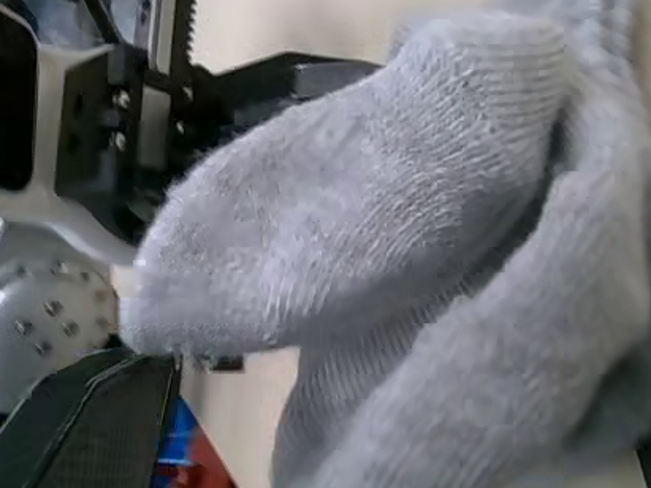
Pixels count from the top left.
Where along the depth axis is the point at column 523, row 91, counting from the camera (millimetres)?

71

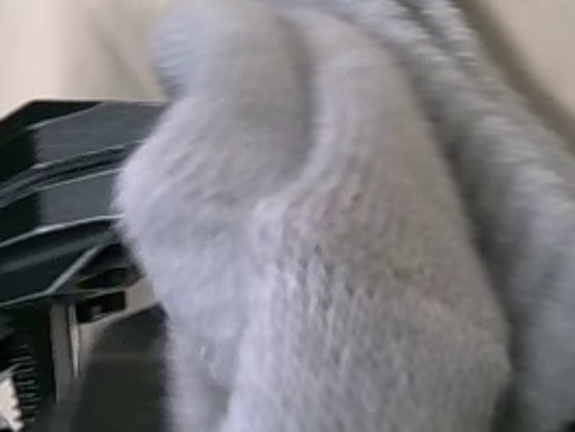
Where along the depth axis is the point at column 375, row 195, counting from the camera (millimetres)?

63

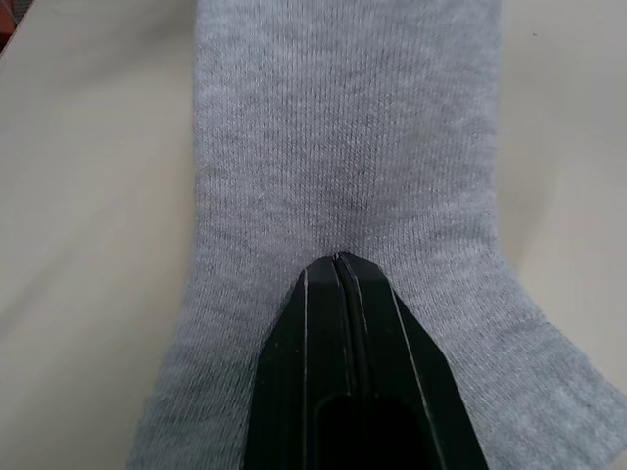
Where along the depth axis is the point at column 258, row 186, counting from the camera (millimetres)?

95

